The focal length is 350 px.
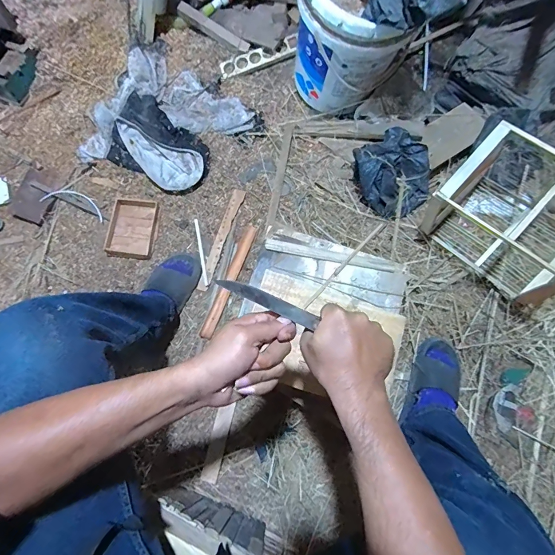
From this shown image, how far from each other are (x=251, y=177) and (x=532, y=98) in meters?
0.85

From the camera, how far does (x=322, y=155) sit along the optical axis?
1.06 m

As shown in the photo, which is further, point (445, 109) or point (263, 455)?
point (445, 109)

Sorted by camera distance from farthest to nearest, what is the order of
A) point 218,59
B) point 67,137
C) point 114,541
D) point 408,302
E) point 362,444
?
1. point 218,59
2. point 67,137
3. point 408,302
4. point 114,541
5. point 362,444

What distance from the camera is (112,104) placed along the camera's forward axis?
3.151 feet

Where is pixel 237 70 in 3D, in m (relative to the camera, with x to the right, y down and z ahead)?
(-0.131, -0.677, 1.147)

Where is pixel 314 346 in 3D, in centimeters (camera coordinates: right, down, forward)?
(4.0, 7.5, 38.6)

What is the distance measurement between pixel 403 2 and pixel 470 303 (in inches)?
27.54

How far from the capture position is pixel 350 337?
1.240 ft

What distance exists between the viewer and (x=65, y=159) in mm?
1031

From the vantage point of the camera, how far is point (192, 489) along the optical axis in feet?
2.52

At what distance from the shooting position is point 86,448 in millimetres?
334

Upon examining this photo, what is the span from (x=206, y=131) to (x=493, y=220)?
827mm

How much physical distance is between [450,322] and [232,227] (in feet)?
2.08

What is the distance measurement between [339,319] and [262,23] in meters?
1.18

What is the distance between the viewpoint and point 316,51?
0.89m

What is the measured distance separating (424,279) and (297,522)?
639mm

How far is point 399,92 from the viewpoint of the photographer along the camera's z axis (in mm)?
1036

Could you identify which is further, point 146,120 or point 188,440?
point 146,120

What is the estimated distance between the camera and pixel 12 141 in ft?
3.47

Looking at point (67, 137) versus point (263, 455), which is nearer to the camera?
point (263, 455)

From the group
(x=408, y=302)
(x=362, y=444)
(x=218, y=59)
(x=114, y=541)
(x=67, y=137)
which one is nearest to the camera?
(x=362, y=444)

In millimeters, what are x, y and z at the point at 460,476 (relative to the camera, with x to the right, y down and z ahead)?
(256, 278, 492)
